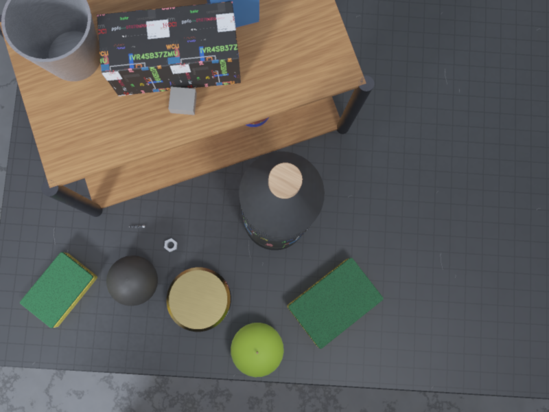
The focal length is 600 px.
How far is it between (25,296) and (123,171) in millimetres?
212

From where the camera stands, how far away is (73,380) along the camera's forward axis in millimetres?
1459

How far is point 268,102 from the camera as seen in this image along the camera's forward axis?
0.67 metres

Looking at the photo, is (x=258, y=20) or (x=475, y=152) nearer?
(x=258, y=20)

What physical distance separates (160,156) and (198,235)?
4.89 inches

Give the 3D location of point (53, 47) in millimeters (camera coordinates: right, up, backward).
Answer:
(-247, 178, -671)

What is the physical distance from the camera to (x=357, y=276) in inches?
31.59

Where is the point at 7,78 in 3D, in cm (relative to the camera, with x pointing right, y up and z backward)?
(-69.1, 33.0, -155.7)

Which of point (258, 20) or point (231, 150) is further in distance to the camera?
point (231, 150)

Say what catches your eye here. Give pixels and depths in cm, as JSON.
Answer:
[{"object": "can", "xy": [198, 299], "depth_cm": 79.4}, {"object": "cup", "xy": [53, 36], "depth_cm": 66.7}, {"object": "sponge", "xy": [335, 302], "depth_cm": 79.7}, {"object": "ball", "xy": [132, 280], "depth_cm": 76.5}]

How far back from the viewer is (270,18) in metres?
0.69

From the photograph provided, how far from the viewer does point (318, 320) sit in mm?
793

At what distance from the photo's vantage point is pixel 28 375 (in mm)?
1457

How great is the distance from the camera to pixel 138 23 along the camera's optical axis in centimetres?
60.4

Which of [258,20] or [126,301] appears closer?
[258,20]

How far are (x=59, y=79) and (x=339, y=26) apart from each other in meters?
0.32

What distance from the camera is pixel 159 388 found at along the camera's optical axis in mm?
1462

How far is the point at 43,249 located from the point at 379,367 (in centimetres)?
49.2
